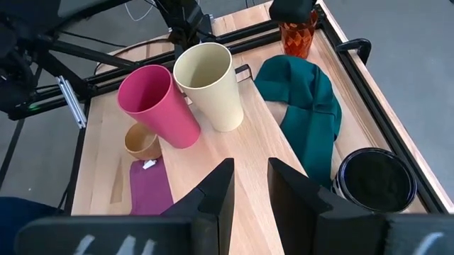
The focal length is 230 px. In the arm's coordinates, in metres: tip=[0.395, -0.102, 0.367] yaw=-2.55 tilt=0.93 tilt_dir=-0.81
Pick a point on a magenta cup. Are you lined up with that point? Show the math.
Magenta cup: pixel (157, 106)
Where the gripper would land, going straight down: (282, 241)
Offset right in the picture ≈ -0.123 m
Offset up in the picture ≈ 0.124 m
Picture right, in the arm's axes = (cos(yaw), sin(yaw)) = (cos(-2.55), sin(-2.55)) = (-0.830, -0.558)
Picture up, in the arm's axes = (-sin(yaw), cos(yaw)) = (0.558, -0.830)
Move = offset right × picture right + offset up × picture up = -0.123 × (-0.830, -0.558) + 0.124 × (0.558, -0.830) = (0.171, -0.034) m
New position = tip + move = (0.395, -0.102) + (0.171, -0.034) = (0.566, -0.136) m
Length of the move = √(0.171² + (-0.034)²) = 0.174 m
Lined up (within 0.02 m)? 0.174 ≥ 0.02, so no
